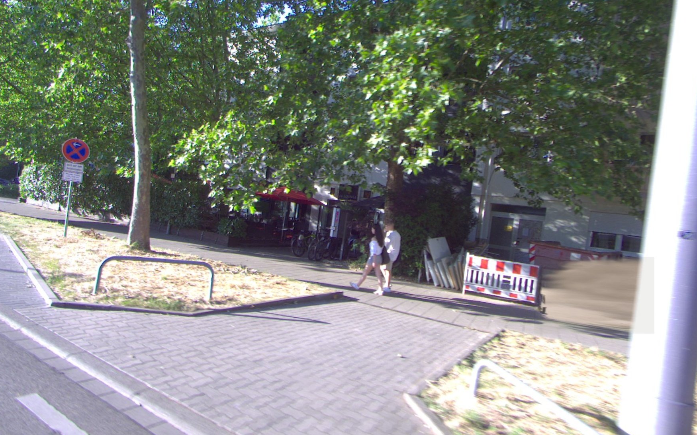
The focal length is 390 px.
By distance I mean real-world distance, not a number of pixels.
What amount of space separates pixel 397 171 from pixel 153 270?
8.62 meters

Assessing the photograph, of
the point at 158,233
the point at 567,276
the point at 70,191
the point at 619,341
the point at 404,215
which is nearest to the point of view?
the point at 619,341

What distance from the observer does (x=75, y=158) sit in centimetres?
988

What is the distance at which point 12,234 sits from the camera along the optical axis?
9390mm

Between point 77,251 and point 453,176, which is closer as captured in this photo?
point 77,251

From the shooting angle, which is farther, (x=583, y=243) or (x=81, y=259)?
(x=583, y=243)

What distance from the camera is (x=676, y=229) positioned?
2.86 metres

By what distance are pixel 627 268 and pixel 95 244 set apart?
17.0m

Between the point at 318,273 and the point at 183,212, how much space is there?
796cm

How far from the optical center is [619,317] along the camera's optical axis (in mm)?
9756

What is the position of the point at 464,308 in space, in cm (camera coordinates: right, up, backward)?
(261, -197, -892)

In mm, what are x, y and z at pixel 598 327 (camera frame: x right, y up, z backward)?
(5440, -2304, -8688)

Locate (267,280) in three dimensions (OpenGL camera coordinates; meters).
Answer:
(-1.77, -1.31, -8.48)

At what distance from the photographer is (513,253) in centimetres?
1668

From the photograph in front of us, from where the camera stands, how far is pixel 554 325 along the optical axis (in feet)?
27.1

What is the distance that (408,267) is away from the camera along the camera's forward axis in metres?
12.3

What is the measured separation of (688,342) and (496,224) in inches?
585

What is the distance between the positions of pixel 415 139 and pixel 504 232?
39.5 ft

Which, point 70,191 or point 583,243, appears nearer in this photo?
point 583,243

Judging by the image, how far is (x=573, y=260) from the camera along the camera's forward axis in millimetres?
10621

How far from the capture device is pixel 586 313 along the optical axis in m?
9.93

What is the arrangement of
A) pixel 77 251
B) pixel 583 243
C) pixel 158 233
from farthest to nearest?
pixel 158 233 → pixel 583 243 → pixel 77 251

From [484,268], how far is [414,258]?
2.13 meters
